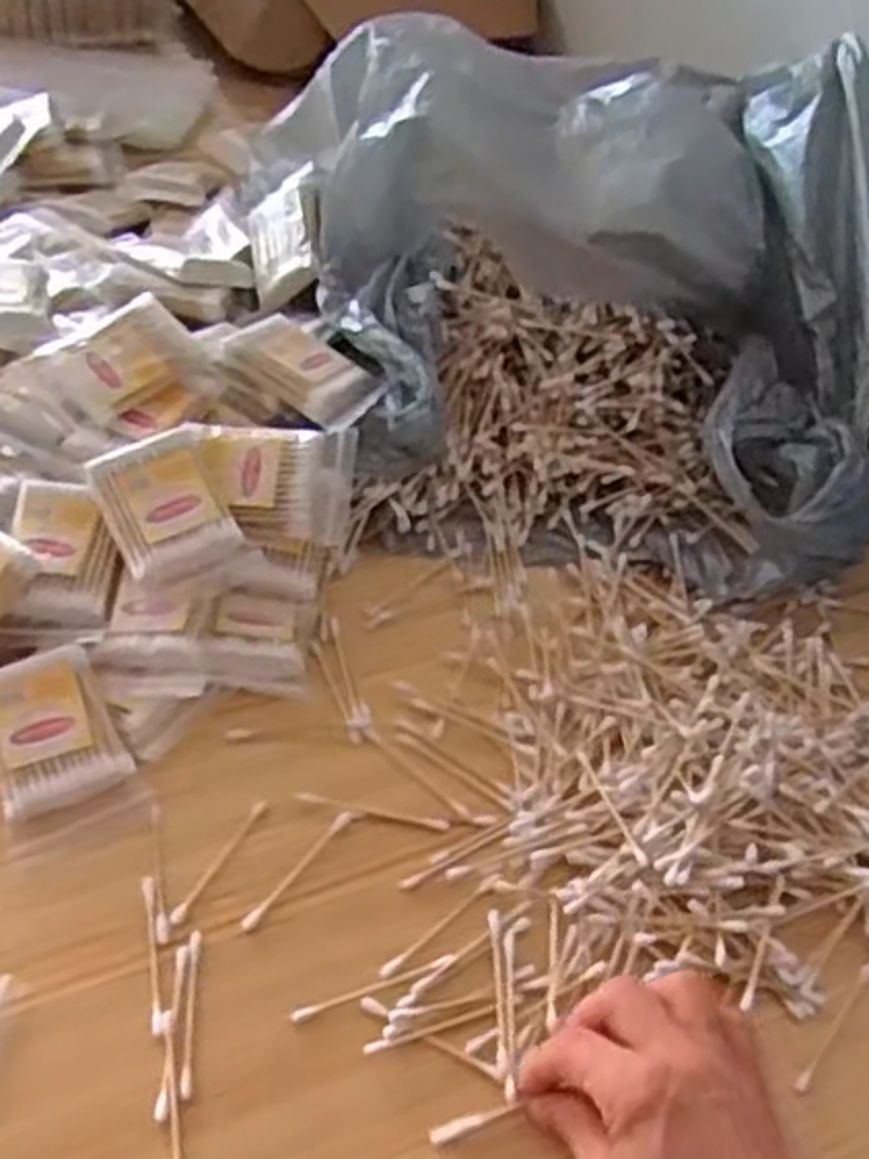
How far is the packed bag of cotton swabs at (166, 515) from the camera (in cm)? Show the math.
Edge pixels: (140, 440), (195, 576)
True size ≈ 7.1 cm
Apparent size = √((195 − 140)² + (576 − 440)²) = 147 px
Focal length ≈ 1200 px
Depth = focal length × true size ÷ apparent size = 1200 × 7.1 ÷ 147 = 58.0 cm
